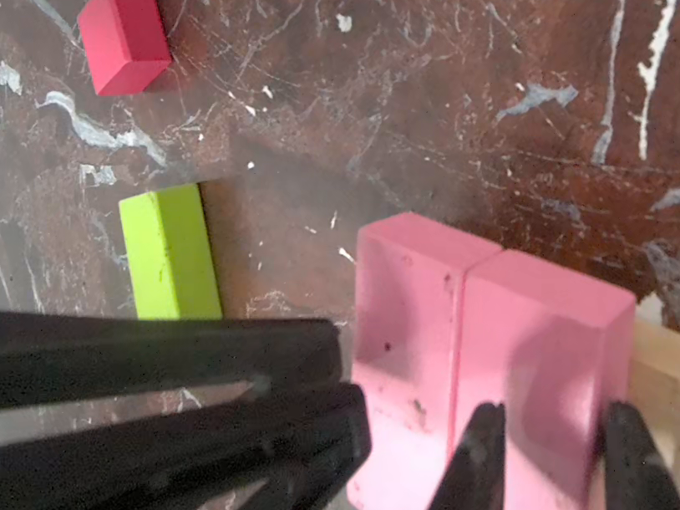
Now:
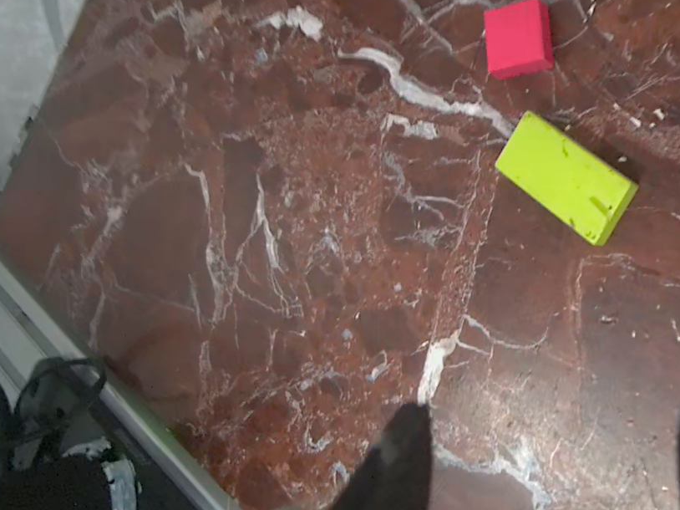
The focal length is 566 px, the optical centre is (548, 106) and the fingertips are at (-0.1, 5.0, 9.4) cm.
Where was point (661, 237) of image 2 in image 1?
[302, 261]
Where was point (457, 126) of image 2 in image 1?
[125, 163]
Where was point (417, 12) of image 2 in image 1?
[69, 32]
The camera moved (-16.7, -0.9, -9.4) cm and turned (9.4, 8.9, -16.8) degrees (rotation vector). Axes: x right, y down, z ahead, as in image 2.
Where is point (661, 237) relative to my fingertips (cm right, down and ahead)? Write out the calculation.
Same point in image 1: (302, 261)
Lens distortion: small
Without the rotation = (302, 261) rotated by (-9.4, -8.9, 16.8) degrees = (117, 279)
Disparity in x = 117 - 661 = -544 px
Pixels from centre = 117 - 548 = -431 px
Depth = (focal length * move right - pixels from centre * move ahead) / disparity = (566 * (-16.7) - (-431) * (-9.4)) / (-544) = (-9452.2 - 4051.4) / (-544) = -13503.6 / (-544) = 24.8 cm
Right of the camera: about 5.0 cm
Down from the camera: about 5.3 cm
From the fingertips = (right, down, depth) - fingertips = (5.0, 5.3, 24.8) - (-0.1, 5.0, 9.4) = (5.1, 0.3, 15.4) cm
Would closing now pinch that exact spot? no
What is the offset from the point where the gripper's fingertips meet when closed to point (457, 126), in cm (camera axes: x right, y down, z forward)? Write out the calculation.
Same point in image 1: (125, 163)
Lens distortion: small
Without the rotation = (125, 163) rotated by (-9.4, -8.9, 16.8) degrees = (-50, 112)
Disparity in x = -50 - 457 = -507 px
Pixels from centre = -50 - 548 = -598 px
Depth = (focal length * move right - pixels from centre * move ahead) / disparity = (566 * (-16.7) - (-598) * (-9.4)) / (-507) = (-9452.2 - 5621.2) / (-507) = -15073.4 / (-507) = 29.7 cm
Right of the camera = (x - centre x) * depth / focal length = (457 - 548) * 29.7 / 566 = -4.8 cm
Down from the camera = (y - centre y) * depth / focal length = (126 - 106) * 29.7 / 566 = 1.0 cm
From the fingertips = (right, down, depth) - fingertips = (-4.8, 1.0, 29.7) - (-0.1, 5.0, 9.4) = (-4.7, -4.0, 20.3) cm
Would closing now pinch that exact spot? no
